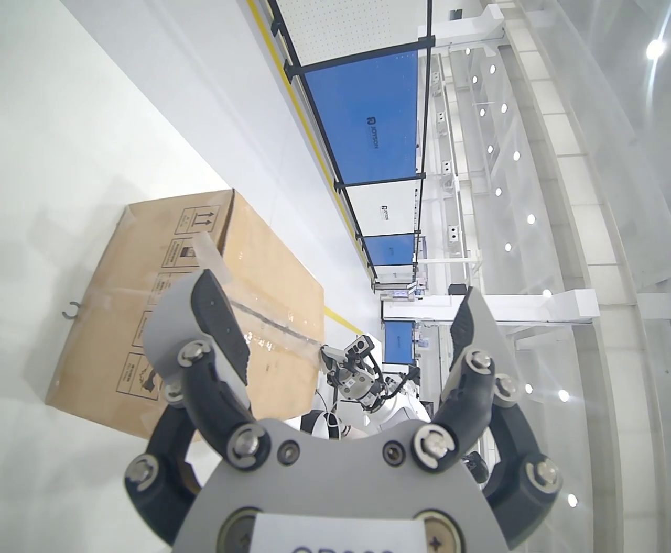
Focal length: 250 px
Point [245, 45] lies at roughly 1.46m from the camera.
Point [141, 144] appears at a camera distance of 0.32m.
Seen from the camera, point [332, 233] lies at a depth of 3.20m.
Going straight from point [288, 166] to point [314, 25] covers 0.98m.
